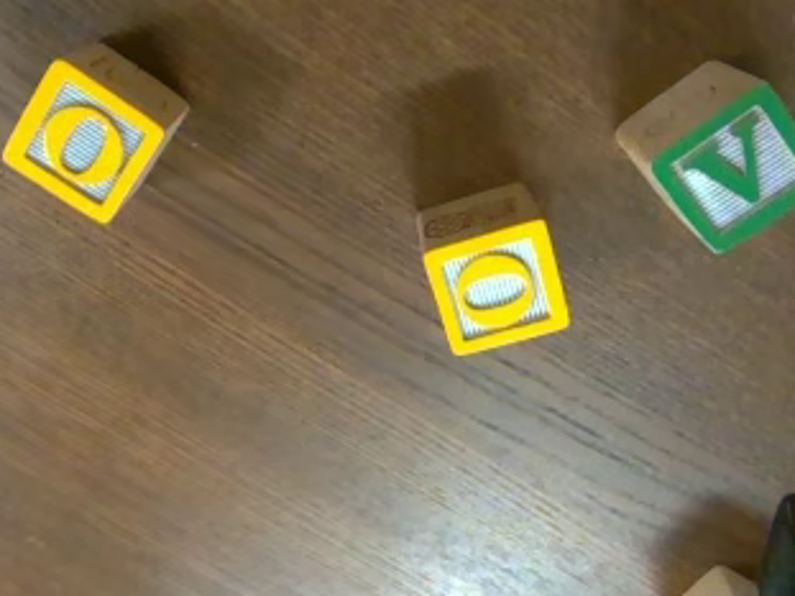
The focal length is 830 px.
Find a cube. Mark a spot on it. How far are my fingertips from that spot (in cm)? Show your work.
Where the fingertips would meet: pixel (293, 563), depth: about 9.5 cm
Cube: pixel (100, 118), depth: about 19.5 cm
Ahead = object depth - fingertip depth = 19.5 - 9.5 = 10.0 cm
Right of the fingertips: about -4.6 cm
Down from the fingertips: about -6.9 cm
Straight-line distance = sqrt(ahead^2 + right^2 + down^2) = sqrt(10.0^2 + (-4.6)^2 + (-6.9)^2) = 13.0 cm
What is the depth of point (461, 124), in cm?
21.8
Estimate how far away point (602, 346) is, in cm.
24.0
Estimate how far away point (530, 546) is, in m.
0.271
